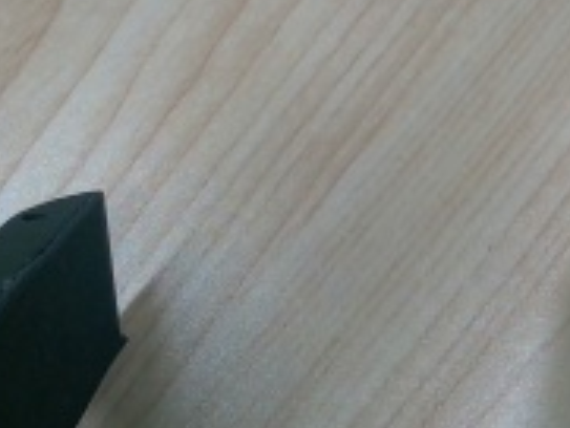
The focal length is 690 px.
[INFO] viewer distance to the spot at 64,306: 3.1 in
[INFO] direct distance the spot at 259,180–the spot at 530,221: 1.8 in
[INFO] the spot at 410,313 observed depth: 4.0 in
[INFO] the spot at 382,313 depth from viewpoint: 4.0 in
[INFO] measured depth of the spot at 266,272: 4.2 in
